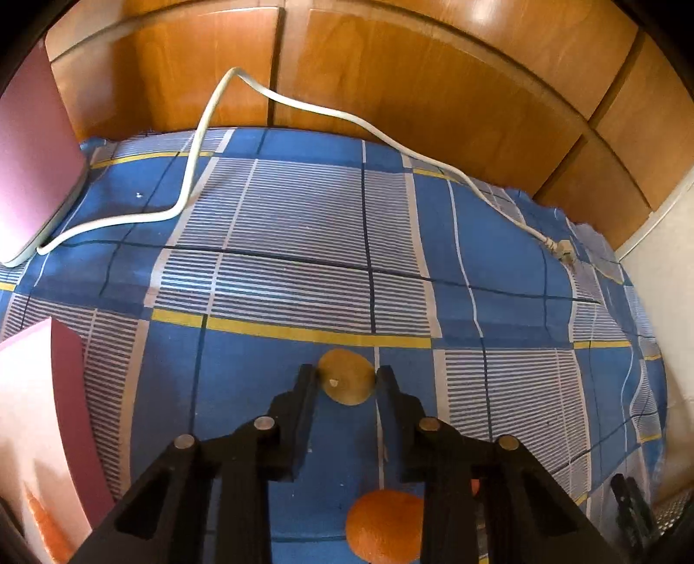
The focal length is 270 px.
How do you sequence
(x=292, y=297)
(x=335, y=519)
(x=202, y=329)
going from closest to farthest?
(x=335, y=519)
(x=202, y=329)
(x=292, y=297)

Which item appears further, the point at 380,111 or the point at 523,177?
the point at 523,177

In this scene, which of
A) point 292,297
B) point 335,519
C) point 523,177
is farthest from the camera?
point 523,177

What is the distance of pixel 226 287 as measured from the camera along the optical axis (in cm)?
13.8

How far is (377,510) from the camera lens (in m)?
0.082

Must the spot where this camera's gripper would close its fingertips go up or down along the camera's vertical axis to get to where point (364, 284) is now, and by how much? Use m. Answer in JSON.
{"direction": "up", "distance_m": 0.045}

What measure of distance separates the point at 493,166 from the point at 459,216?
15.9 cm

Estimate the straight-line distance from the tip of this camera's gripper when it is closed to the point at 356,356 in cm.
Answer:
1.2

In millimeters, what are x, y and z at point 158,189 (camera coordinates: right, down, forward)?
(-145, -88, 158)

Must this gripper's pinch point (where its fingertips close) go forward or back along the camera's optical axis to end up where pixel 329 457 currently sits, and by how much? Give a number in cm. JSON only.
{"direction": "back", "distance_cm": 1.9}

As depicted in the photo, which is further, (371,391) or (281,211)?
(281,211)

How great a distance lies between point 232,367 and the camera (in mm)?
120

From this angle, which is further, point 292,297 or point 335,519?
point 292,297

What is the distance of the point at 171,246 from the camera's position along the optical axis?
0.459 feet

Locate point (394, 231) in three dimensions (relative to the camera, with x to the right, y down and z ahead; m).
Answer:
(0.037, -0.052, 0.188)

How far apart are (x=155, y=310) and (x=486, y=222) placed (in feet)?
0.825

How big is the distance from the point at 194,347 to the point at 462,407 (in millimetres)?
152

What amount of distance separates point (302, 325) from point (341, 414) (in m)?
0.050

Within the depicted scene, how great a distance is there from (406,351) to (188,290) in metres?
0.128

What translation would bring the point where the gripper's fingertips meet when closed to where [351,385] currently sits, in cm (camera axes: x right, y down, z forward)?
(0.3, 0.3, -1.4)

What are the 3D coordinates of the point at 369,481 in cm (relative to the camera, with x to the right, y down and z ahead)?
(1.3, 8.9, 11.0)

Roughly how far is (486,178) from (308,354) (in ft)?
1.064

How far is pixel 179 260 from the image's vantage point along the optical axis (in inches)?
5.39

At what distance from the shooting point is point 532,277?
0.632ft

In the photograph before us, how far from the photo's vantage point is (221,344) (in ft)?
0.406

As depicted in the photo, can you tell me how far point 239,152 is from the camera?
7.65 inches

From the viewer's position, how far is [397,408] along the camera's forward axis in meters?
0.087
